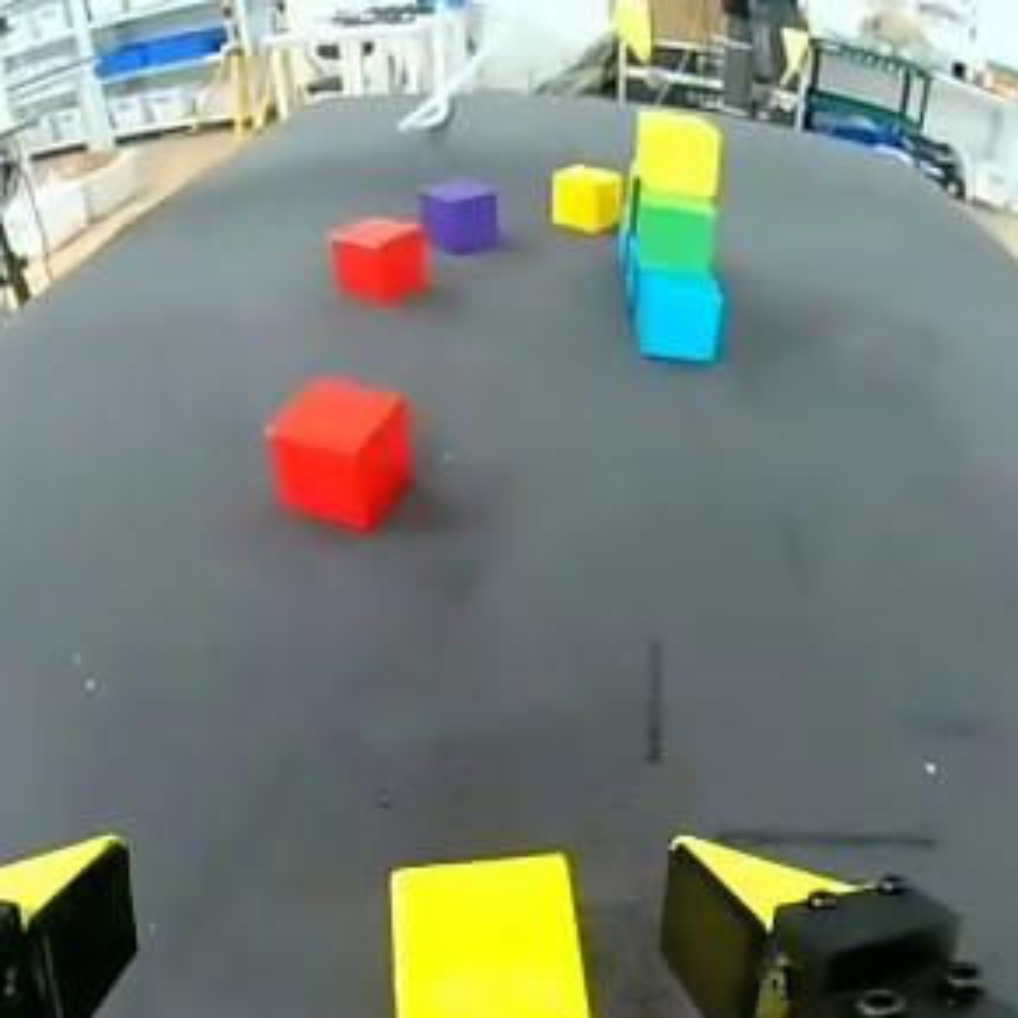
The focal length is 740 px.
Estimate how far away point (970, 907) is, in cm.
12.5
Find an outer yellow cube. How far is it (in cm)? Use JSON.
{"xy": [585, 194], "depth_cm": 36.3}
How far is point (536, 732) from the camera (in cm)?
16.8
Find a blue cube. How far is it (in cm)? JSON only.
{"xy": [676, 302], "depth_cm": 26.2}
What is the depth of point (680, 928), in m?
0.096
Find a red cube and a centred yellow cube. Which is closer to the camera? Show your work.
Red cube: pixel (344, 432), depth: about 20.1 cm
Centred yellow cube: pixel (491, 981), depth: about 10.2 cm
Compare the depths: 10.2 < 20.1
Closer to the camera: centred yellow cube
